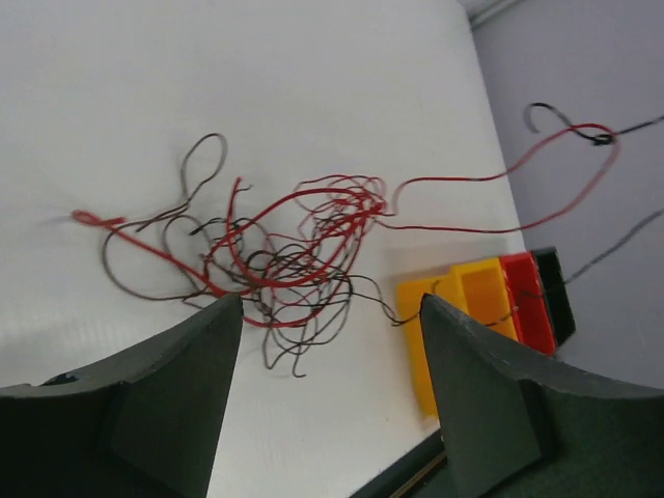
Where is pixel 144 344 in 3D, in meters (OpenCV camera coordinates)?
(-0.045, 0.021, 0.095)

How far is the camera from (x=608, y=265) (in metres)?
0.745

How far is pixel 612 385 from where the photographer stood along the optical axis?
2.62 inches

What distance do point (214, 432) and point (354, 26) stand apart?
1.714 ft

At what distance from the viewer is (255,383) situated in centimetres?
30.6

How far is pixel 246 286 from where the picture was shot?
0.317 metres

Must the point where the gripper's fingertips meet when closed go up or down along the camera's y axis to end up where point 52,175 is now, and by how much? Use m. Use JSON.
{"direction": "up", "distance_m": 0.064}

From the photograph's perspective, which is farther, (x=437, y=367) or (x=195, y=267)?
(x=195, y=267)

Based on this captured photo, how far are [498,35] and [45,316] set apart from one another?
3.111ft

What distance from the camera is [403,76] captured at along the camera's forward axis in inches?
22.51

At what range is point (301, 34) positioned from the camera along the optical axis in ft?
1.411

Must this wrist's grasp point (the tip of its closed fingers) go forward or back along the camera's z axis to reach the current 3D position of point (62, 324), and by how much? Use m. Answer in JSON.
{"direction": "forward", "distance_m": 0.076}

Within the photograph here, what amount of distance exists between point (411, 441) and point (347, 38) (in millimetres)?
466

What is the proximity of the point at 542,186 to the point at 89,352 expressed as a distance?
0.831 m

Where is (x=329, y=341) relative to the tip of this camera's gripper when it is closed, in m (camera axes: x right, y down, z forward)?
(-0.003, 0.061, 0.219)

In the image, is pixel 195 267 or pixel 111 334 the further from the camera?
pixel 195 267

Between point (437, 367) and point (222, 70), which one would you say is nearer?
point (437, 367)

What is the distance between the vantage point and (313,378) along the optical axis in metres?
0.347

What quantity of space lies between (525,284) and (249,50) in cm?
46.6

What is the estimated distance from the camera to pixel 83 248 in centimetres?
24.1

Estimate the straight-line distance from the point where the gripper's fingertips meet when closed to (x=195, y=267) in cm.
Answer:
17.2

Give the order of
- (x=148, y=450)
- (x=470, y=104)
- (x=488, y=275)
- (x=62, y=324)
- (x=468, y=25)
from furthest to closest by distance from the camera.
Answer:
(x=468, y=25) → (x=470, y=104) → (x=488, y=275) → (x=62, y=324) → (x=148, y=450)

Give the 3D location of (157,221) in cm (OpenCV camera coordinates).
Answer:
(-12.1, -2.3, 27.7)

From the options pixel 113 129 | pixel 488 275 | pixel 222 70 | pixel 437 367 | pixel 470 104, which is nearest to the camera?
pixel 437 367

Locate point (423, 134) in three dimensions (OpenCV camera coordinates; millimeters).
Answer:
(128, -174, 583)

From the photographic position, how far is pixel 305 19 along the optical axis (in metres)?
0.440

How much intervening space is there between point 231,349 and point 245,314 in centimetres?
18.4
